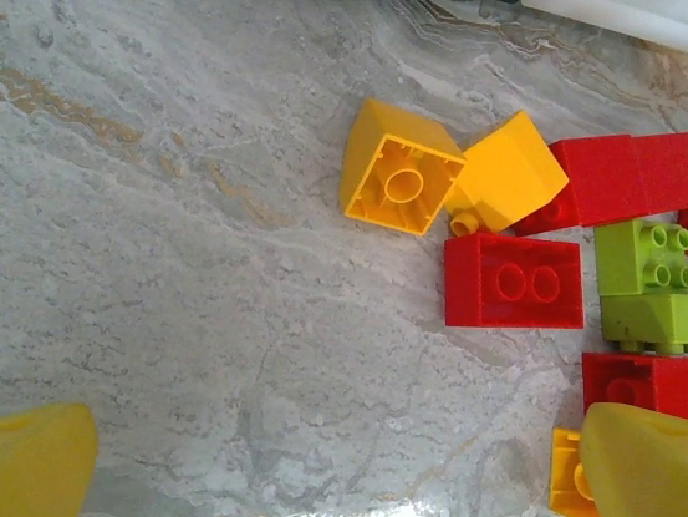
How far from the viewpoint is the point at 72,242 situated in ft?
0.448

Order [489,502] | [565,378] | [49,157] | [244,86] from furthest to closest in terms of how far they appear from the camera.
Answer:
[565,378]
[489,502]
[244,86]
[49,157]

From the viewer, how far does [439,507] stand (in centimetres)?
17.5

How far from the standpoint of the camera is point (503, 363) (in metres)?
0.193

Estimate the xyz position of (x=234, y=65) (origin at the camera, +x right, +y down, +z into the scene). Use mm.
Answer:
(-37, -65, 162)

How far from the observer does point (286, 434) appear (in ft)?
0.511

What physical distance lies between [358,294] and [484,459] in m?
0.080

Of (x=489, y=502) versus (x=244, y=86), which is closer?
(x=244, y=86)

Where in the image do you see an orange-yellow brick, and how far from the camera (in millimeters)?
(564,482), 193 millimeters

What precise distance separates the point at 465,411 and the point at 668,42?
0.185 meters

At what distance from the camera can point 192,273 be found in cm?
14.9

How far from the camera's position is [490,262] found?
0.173m

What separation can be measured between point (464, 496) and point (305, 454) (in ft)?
0.213

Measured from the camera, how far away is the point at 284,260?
16.2cm

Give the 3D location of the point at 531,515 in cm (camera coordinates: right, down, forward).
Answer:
(7.2, 9.9, 19.1)

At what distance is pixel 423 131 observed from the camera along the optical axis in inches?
6.40

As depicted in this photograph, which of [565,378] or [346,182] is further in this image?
[565,378]

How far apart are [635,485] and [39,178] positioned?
0.156 m
